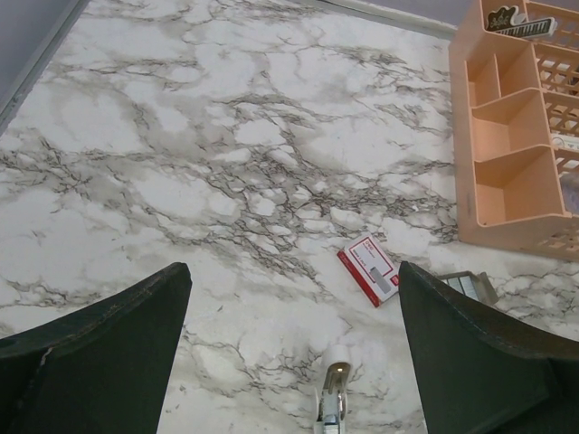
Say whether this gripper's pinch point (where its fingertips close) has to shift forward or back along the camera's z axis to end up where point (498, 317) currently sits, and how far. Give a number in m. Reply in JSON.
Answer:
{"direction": "back", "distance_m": 0.060}

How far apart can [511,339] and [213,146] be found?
1.361ft

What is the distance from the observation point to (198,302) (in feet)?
1.230

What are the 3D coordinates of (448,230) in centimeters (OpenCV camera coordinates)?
(18.1, 1.5, 43.5)

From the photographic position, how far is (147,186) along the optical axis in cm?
42.3

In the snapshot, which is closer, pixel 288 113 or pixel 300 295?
pixel 300 295

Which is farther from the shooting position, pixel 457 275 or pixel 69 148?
pixel 69 148

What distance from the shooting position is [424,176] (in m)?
0.463

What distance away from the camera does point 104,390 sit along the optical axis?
0.088m

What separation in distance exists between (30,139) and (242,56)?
0.868ft

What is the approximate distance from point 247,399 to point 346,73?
1.357ft

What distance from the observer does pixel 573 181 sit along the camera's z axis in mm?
416

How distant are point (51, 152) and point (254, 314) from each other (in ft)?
0.916

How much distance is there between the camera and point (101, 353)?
0.285 feet

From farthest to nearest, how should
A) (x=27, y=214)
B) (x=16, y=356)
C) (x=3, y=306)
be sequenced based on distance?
(x=27, y=214), (x=3, y=306), (x=16, y=356)

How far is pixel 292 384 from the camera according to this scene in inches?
13.80

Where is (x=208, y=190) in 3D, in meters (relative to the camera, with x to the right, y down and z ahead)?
(-0.086, -0.029, 0.428)

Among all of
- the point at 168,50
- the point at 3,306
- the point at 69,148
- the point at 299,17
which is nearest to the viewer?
the point at 3,306

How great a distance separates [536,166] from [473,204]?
0.257 ft

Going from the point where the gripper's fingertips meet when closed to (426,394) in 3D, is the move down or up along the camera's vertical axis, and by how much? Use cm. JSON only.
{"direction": "down", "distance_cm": 3.2}

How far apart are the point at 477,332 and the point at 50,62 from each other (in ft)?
1.833

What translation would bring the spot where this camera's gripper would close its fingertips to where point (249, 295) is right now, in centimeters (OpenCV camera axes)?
(-4.0, 5.5, 23.3)

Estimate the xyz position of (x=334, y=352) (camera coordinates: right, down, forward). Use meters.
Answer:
(0.035, 0.105, 0.301)

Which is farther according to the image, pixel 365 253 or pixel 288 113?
pixel 288 113

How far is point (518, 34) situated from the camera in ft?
1.519

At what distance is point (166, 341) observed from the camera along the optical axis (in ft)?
0.409

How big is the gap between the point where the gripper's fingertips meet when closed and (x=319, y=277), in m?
0.252
